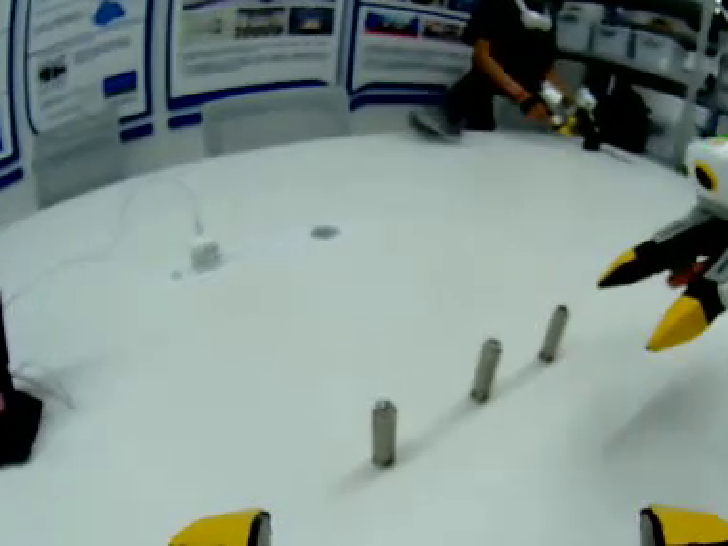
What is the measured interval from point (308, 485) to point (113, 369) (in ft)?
0.751

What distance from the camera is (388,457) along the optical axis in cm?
24.6

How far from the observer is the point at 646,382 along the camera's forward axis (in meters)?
0.304

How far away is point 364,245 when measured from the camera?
528 mm

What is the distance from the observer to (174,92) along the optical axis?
67.98 inches

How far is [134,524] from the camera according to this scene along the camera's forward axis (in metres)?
0.202

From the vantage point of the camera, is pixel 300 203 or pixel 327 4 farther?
pixel 327 4

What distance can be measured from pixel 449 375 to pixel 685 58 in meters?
2.687

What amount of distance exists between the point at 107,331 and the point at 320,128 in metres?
0.883

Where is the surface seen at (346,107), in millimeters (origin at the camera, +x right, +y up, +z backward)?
(-67, 483, -1126)

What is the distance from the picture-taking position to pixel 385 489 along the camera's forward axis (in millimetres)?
234

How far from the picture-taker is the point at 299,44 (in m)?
1.921

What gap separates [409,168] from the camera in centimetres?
85.2

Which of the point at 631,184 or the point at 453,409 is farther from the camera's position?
the point at 631,184

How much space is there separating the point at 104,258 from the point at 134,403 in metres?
0.322

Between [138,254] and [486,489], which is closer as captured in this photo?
[486,489]

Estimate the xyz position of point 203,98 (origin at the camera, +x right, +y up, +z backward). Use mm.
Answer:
(-846, 890, -1823)

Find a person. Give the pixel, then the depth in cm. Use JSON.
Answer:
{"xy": [518, 31], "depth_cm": 127.9}
